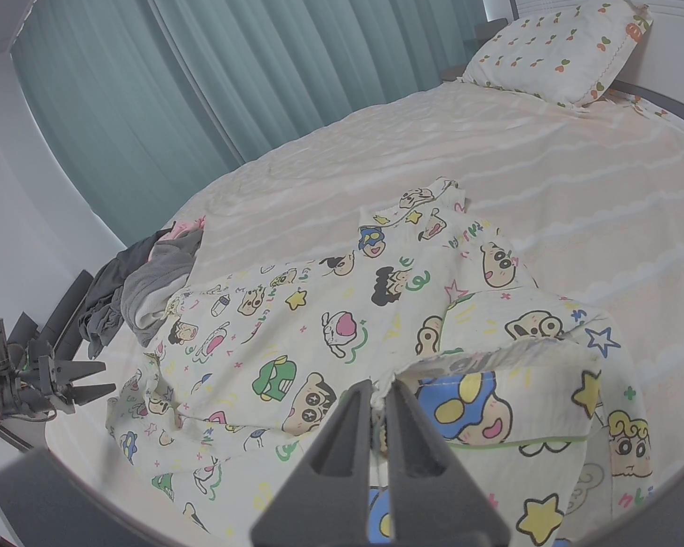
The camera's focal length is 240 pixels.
- Which one's nearer, the surface at (535,62) or the surface at (329,305)?
- the surface at (329,305)
- Find which of the surface at (167,273) and the surface at (586,260) lies farther from the camera.
- the surface at (167,273)
- 30cm — is the surface at (418,273) closer than that to the camera?
- yep
